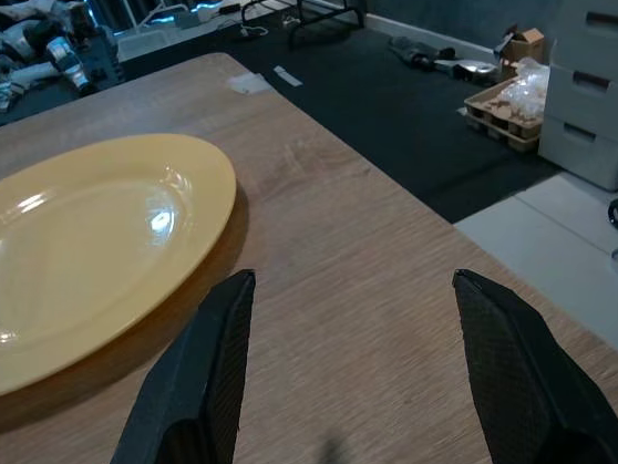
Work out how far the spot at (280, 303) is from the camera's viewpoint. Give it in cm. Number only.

17.9

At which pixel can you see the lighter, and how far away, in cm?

not in this picture

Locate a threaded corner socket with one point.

not found

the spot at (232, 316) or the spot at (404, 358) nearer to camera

spot at (232, 316)

